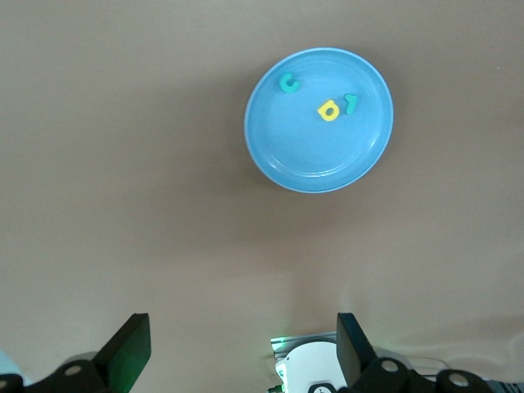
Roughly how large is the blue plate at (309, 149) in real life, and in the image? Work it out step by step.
Physical size ≈ 19.5 cm
Edge pixels: (245, 119), (392, 119)
Apparent size = 392 - 245 = 147 px
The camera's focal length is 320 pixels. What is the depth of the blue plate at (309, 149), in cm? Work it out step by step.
Depth = focal length · physical size / apparent size = 320 · 19.5 / 147 = 42.4 cm
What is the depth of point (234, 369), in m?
0.724
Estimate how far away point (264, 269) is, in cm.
57.4
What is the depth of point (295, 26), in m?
0.383
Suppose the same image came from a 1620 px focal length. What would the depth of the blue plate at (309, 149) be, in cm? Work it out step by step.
Depth = focal length · physical size / apparent size = 1620 · 19.5 / 147 = 214.9 cm
